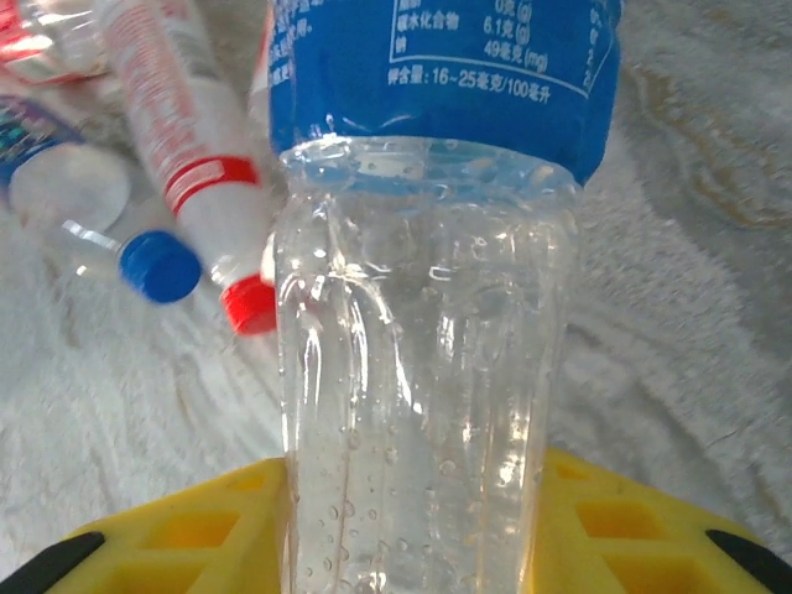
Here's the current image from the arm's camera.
[request] If the arm on the image's right takes whichever of the two is further right, which does it take, the red cap near (249, 300) or the blue-capped bottle near (89, 207)?
[reply] the red cap
[request] If the blue-capped bottle near (89, 207) were knocked directly away from the red cap near (249, 300), would it slide toward the right or left edge of the picture?
[reply] left
